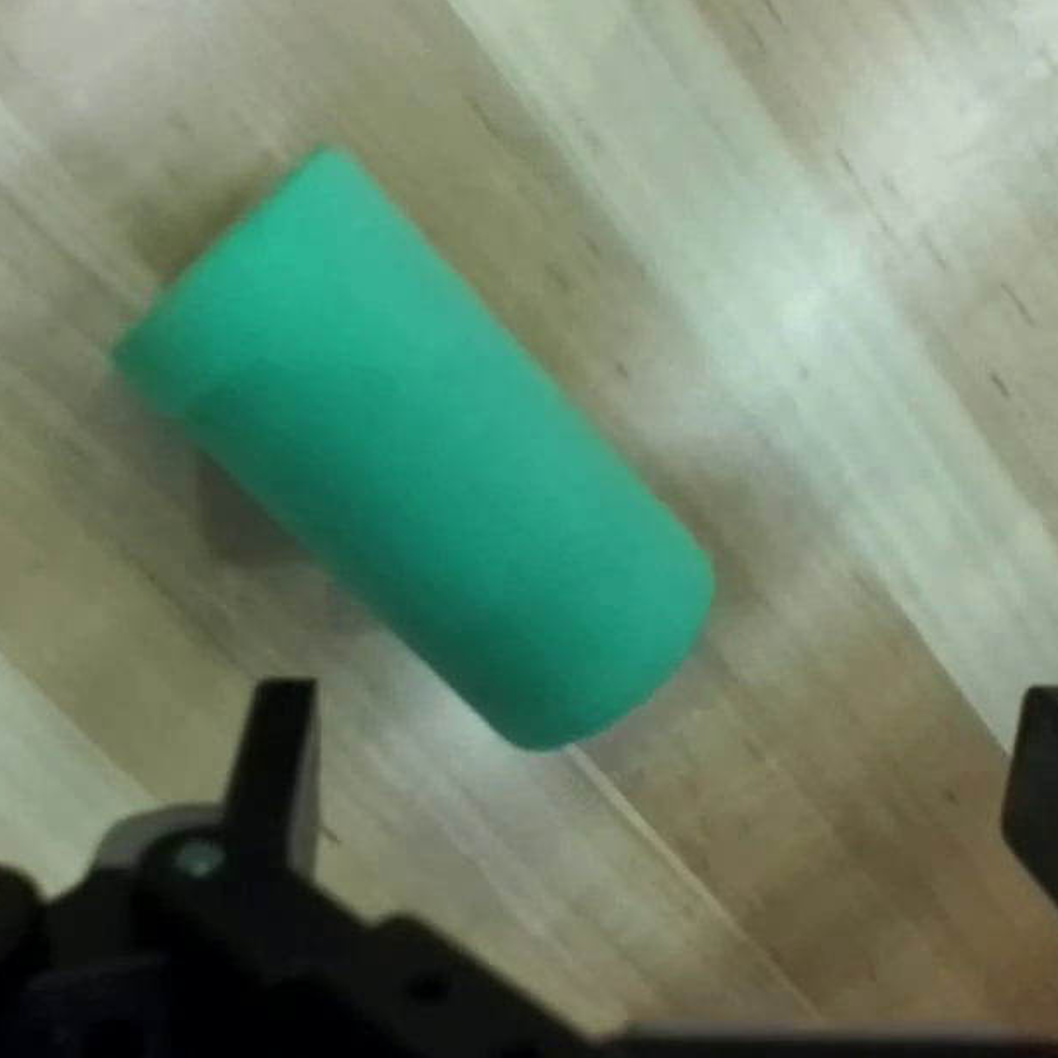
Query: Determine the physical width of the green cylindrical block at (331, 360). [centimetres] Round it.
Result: approximately 4 centimetres
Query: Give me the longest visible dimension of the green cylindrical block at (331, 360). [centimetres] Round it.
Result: approximately 8 centimetres
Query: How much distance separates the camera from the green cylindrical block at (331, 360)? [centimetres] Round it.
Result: approximately 14 centimetres
